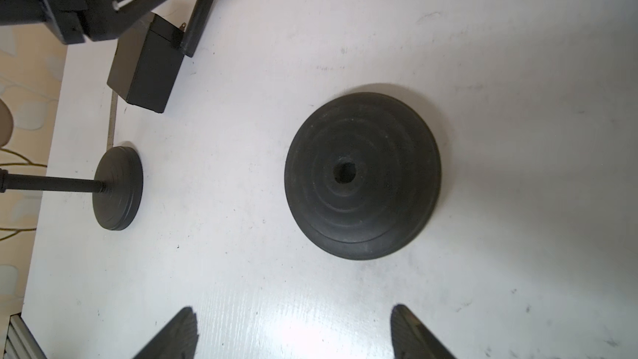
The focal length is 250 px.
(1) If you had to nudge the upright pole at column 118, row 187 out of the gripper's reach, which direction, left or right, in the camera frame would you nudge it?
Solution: left
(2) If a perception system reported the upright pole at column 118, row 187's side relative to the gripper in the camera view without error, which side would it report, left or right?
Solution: left
